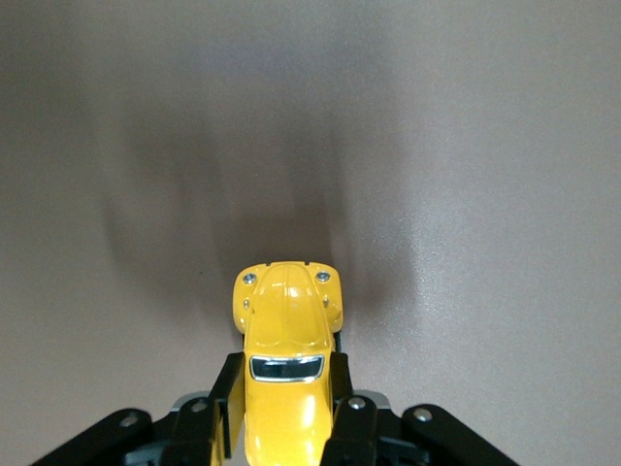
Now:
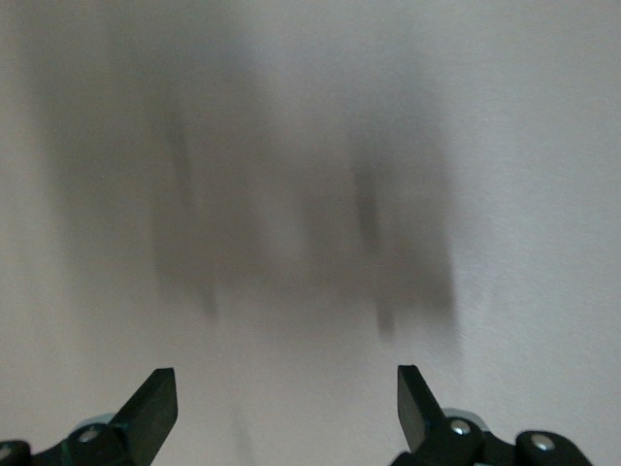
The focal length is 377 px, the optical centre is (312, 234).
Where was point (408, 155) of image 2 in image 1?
out of view
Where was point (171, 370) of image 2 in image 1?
on the gripper
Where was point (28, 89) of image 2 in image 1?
[67, 404]
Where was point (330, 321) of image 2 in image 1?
out of view
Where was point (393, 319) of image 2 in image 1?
out of view
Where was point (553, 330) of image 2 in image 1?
out of view
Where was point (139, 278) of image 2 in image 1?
out of view
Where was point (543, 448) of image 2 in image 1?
on the gripper
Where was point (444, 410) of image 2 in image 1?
on the gripper
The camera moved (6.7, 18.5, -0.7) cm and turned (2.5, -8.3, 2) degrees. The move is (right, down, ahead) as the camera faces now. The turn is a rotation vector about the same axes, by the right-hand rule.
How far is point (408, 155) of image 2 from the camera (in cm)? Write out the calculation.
In image 1: out of view, so can't triangulate
Depth ≈ 17.1 cm
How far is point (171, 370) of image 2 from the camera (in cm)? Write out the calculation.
In image 1: it moves with the camera, so can't triangulate
Depth ≈ 14.6 cm
